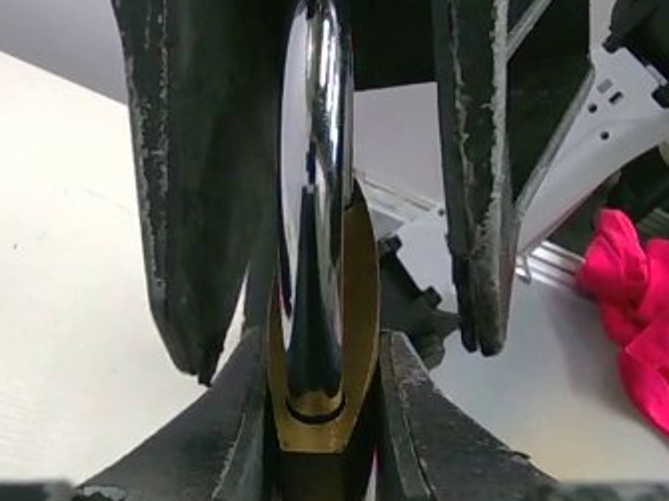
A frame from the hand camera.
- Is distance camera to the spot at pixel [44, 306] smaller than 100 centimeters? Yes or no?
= Yes
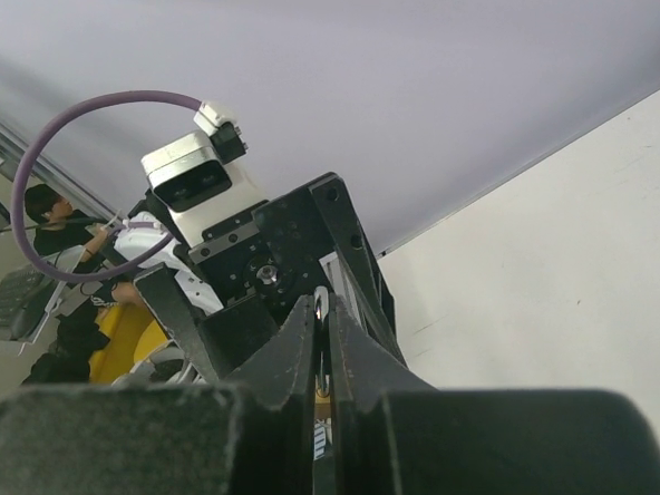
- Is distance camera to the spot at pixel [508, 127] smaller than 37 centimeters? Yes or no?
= No
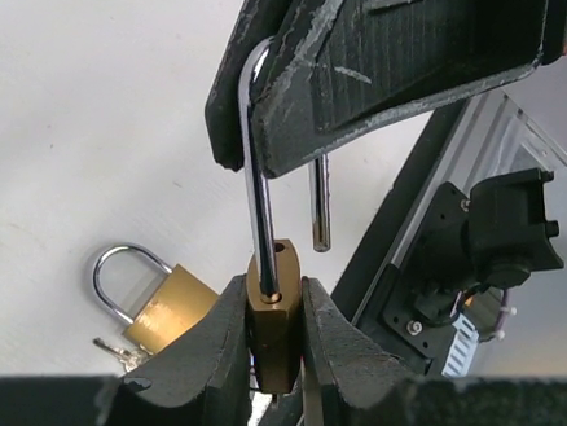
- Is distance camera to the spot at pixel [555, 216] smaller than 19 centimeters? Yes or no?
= No
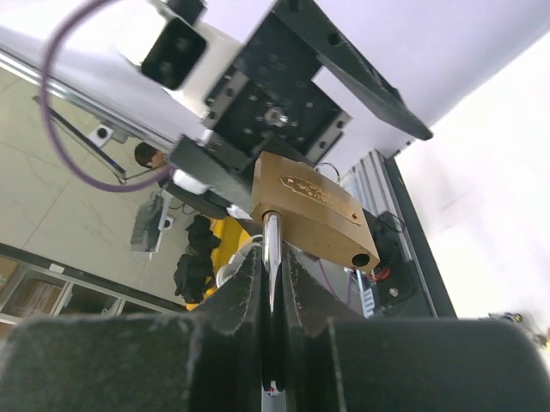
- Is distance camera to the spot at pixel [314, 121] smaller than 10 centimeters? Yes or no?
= No
